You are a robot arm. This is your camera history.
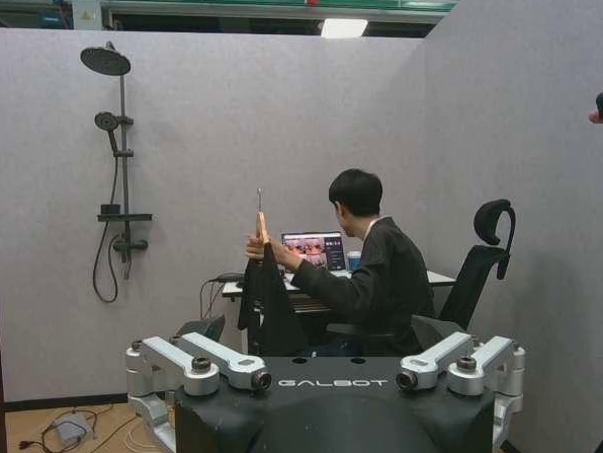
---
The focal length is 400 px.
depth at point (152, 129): 230 cm
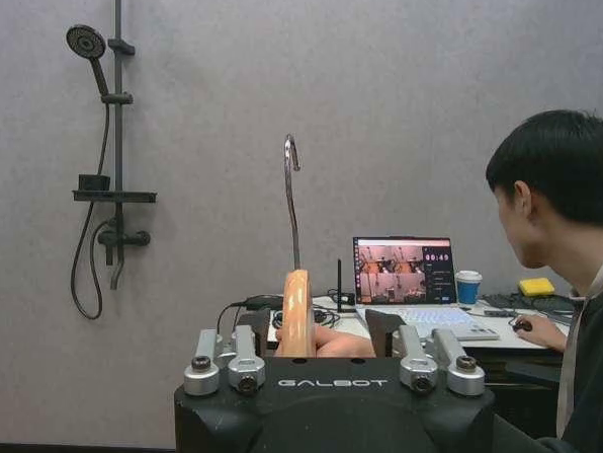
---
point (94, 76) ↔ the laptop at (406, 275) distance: 137 cm
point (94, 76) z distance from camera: 151 cm
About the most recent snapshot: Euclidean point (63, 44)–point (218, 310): 118 cm
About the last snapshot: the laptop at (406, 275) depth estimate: 131 cm
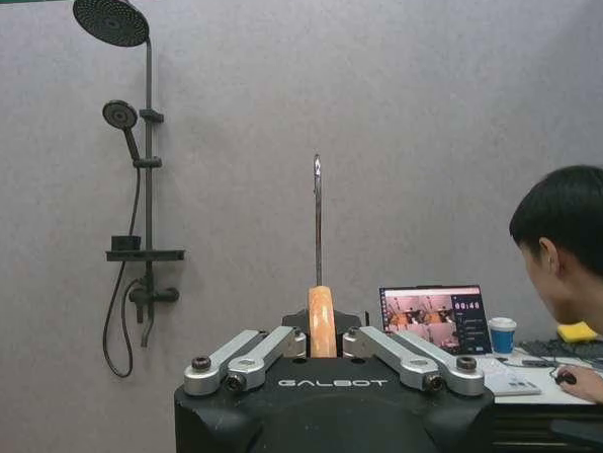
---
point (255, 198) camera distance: 157 cm
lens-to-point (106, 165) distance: 162 cm
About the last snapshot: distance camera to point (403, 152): 153 cm
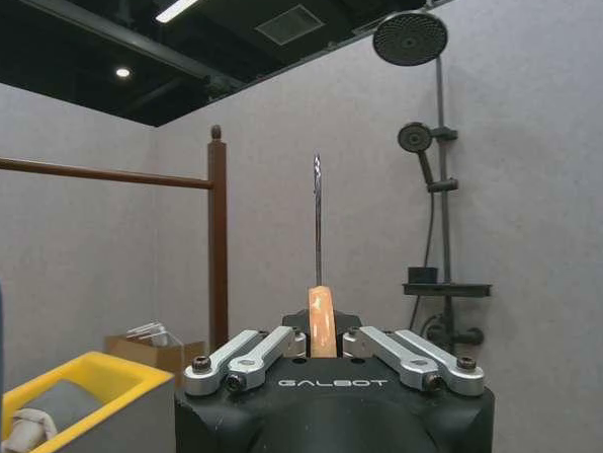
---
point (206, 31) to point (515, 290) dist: 459 cm
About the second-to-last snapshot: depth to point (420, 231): 152 cm
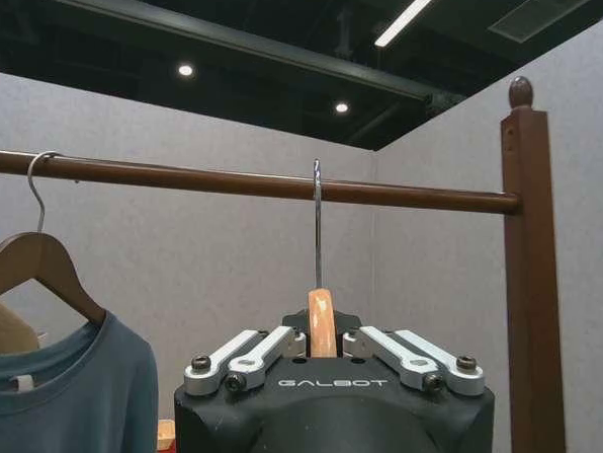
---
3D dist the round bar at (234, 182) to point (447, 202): 23 cm
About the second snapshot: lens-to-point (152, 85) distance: 151 cm
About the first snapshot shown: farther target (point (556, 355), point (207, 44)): point (207, 44)
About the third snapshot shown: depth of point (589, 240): 59 cm
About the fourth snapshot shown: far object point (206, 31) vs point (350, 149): point (206, 31)
